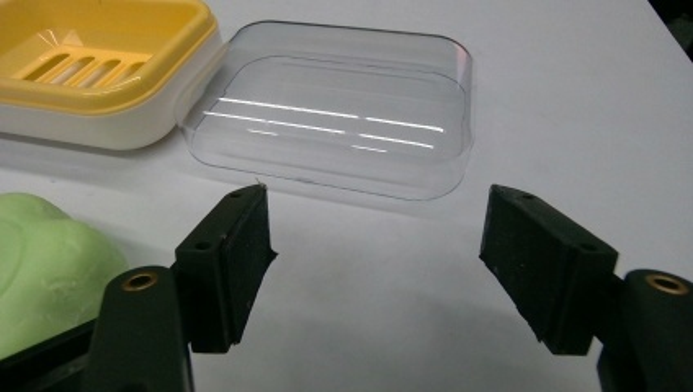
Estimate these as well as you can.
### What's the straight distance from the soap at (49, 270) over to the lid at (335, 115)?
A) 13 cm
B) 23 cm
A

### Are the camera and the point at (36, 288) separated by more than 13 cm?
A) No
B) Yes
A

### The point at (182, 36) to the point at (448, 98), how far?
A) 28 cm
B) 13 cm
B

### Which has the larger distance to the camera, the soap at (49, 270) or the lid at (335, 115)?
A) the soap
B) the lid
B

